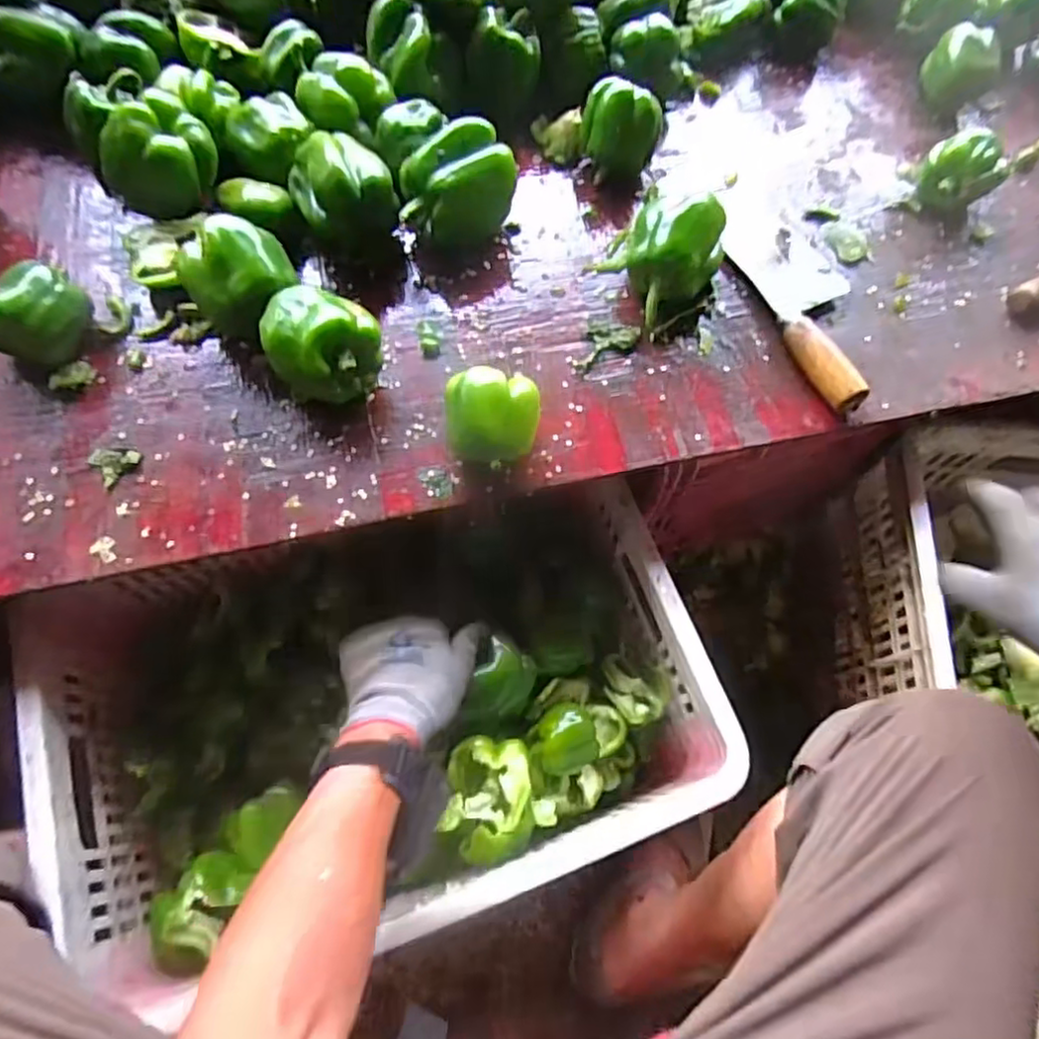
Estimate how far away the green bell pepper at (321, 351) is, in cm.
52.7
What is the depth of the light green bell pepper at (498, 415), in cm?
50.6
